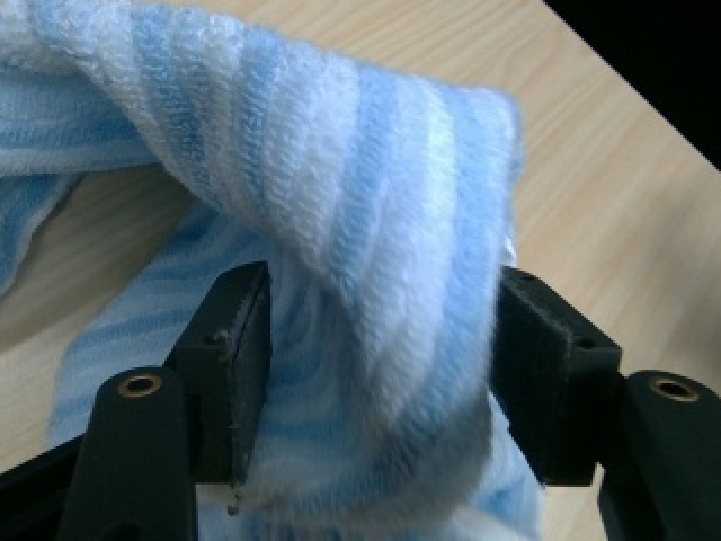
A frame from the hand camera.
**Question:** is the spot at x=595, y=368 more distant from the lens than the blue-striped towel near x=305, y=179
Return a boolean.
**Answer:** false

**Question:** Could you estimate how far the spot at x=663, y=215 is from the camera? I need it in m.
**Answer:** About 0.289 m.

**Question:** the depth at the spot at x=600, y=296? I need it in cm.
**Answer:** 24.4 cm, roughly.

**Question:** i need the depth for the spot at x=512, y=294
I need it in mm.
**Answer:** I'd say 90 mm.

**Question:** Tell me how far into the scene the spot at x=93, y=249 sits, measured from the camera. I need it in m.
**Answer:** Looks like 0.162 m.

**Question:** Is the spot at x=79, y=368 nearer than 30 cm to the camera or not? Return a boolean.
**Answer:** true

